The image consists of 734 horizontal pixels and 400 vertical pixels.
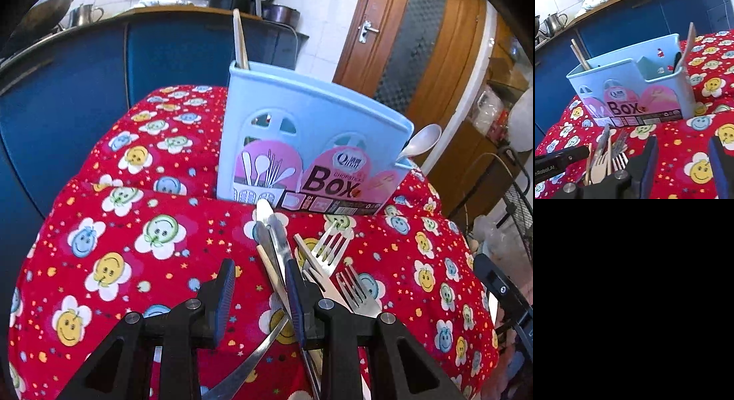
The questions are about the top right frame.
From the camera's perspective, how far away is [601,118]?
12.25 inches

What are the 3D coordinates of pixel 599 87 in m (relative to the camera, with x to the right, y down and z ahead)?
(-0.053, -0.017, 0.264)

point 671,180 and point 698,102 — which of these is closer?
point 671,180

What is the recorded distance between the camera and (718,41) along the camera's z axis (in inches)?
15.68

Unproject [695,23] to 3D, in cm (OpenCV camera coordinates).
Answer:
(37.9, -50.1, 104.8)

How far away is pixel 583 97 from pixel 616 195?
0.813 ft

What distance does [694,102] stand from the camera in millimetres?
272

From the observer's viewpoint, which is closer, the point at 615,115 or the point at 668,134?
the point at 668,134

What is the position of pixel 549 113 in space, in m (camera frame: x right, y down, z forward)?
(-0.387, 0.064, 0.742)

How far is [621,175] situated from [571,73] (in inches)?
10.30

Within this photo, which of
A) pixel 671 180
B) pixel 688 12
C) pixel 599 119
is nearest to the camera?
pixel 671 180

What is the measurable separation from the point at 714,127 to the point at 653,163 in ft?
0.427

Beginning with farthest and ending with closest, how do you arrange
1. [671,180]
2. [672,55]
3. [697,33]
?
[697,33]
[672,55]
[671,180]

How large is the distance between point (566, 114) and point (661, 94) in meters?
0.323

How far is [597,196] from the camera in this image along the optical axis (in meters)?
0.071

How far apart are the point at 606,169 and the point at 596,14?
0.705 metres

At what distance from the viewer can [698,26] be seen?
3.484 ft

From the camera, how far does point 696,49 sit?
408 millimetres

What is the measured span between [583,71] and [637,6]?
0.649 metres

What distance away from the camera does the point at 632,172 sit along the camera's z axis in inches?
3.46

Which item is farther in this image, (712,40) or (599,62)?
(712,40)

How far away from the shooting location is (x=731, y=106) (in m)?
0.234

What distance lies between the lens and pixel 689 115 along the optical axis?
0.820 feet
